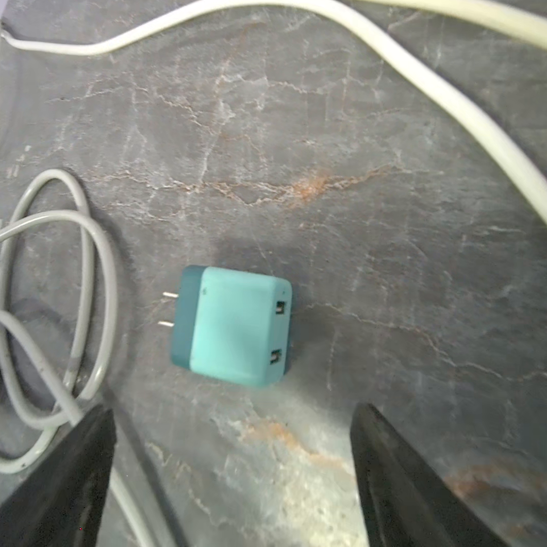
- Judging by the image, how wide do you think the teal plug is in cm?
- 4.8 cm
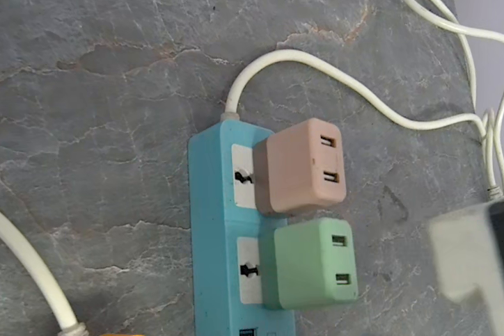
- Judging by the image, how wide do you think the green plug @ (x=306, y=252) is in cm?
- 4.9 cm
